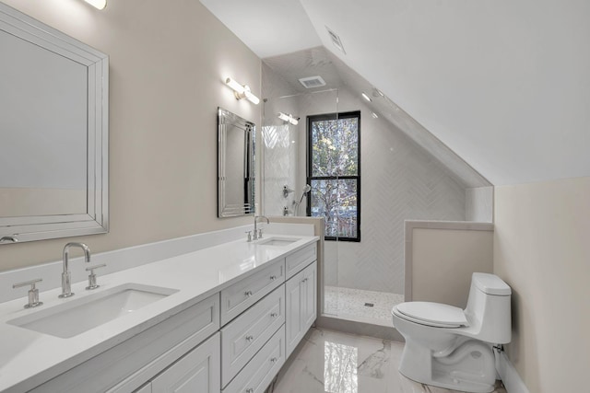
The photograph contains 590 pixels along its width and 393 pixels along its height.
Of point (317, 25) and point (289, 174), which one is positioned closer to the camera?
point (317, 25)

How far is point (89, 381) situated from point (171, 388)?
307 mm

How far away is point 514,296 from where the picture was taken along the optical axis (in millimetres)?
1729

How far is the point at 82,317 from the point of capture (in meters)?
1.04

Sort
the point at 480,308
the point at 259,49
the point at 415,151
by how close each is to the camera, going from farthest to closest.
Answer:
the point at 415,151
the point at 259,49
the point at 480,308

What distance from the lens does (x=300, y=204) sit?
293 centimetres

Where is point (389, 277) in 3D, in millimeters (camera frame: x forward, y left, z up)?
(3418, -1128, -969)

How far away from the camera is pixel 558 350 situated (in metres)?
1.23

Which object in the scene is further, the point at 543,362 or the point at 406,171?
the point at 406,171

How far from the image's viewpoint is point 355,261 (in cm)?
354

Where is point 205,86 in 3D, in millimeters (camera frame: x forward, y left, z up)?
(2100, 659, 811)

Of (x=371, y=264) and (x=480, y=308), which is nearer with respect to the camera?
(x=480, y=308)

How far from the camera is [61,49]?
120cm

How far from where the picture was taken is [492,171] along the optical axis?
1.83 meters

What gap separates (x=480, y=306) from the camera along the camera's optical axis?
5.79 ft

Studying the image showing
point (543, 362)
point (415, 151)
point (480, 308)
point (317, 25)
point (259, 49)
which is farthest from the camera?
point (415, 151)

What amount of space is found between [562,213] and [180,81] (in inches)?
84.7

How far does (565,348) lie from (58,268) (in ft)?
6.91

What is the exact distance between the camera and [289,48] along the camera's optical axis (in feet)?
8.89

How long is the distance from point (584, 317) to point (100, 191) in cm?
204

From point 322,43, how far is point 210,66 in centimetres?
106

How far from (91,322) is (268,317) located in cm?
87

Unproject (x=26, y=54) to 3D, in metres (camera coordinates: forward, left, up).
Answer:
(1.09, 1.02, 0.54)
